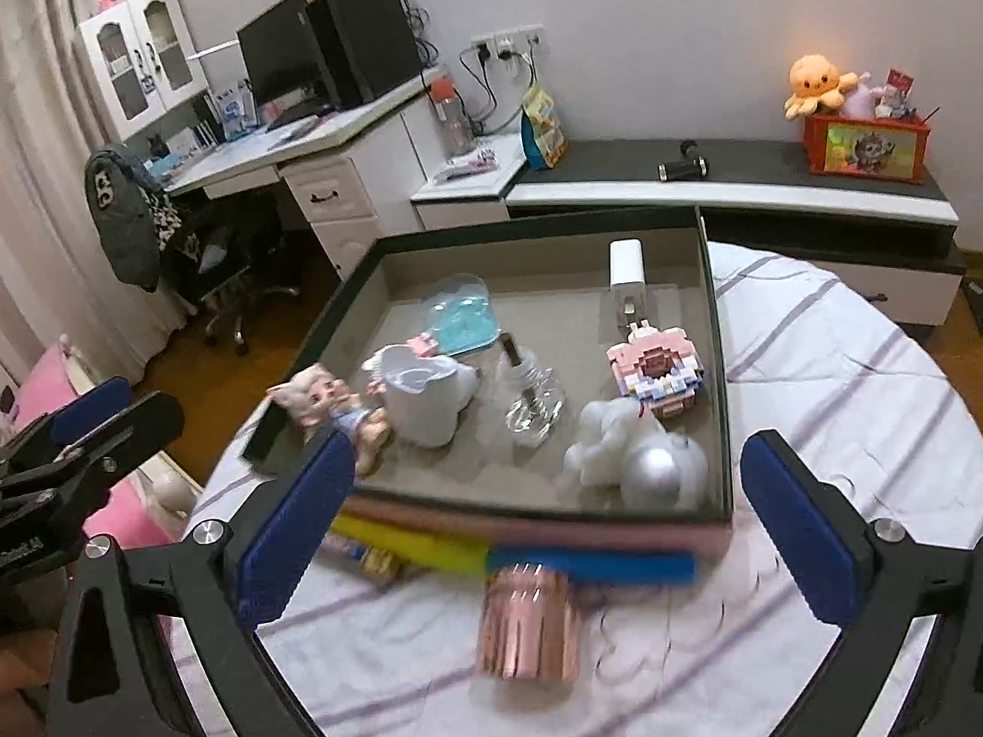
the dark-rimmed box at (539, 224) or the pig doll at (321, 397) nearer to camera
pig doll
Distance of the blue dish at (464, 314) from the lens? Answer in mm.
344
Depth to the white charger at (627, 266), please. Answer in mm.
316
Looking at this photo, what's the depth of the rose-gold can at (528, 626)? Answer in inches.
6.4
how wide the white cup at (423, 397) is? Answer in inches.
2.0
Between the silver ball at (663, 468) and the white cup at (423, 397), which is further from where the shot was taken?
white cup
